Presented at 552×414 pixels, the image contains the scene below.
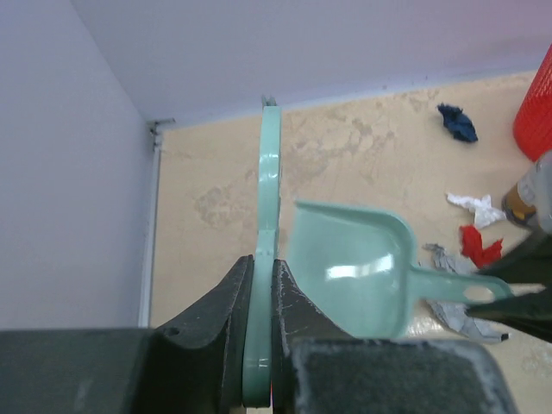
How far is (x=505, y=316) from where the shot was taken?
269mm

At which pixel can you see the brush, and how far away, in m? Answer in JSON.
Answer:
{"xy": [269, 172], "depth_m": 0.158}

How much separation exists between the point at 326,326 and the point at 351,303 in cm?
26.6

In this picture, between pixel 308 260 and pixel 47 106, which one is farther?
pixel 47 106

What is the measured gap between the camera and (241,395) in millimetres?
97

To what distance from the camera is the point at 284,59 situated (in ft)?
2.05

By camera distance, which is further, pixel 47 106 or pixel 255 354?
pixel 47 106

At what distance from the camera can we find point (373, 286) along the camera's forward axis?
330 mm

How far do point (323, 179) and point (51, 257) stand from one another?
0.42 meters

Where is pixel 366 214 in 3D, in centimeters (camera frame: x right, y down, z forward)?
(8.9, 0.5, 35.1)

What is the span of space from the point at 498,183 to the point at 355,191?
0.24m

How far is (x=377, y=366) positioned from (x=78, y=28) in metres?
0.65

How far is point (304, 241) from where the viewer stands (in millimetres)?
373

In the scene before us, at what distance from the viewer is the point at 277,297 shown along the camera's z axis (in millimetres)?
98

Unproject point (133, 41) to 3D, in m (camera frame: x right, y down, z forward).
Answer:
(-0.251, -0.284, 0.564)

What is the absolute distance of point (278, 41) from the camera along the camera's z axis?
59.1 centimetres

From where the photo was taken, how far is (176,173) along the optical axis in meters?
0.64

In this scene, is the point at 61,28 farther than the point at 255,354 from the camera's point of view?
Yes
